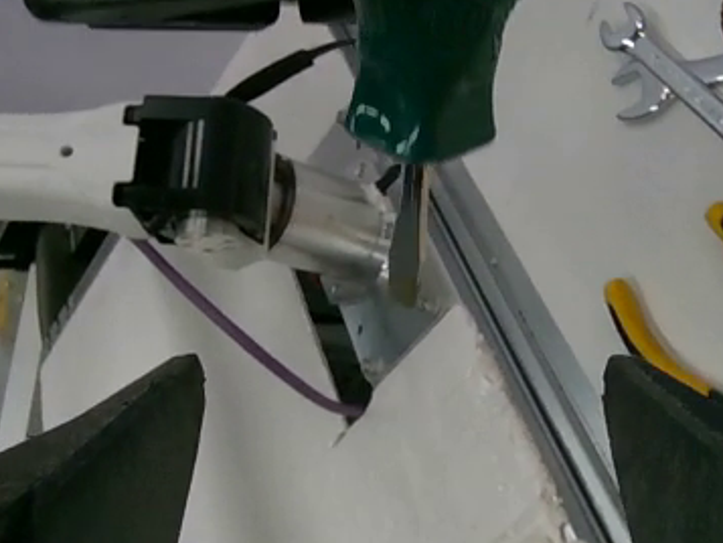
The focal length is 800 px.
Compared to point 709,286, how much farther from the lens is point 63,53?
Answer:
14.6 inches.
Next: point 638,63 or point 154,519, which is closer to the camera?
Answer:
Point 154,519.
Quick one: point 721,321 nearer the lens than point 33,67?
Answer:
Yep.
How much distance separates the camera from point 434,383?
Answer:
18.0 inches.
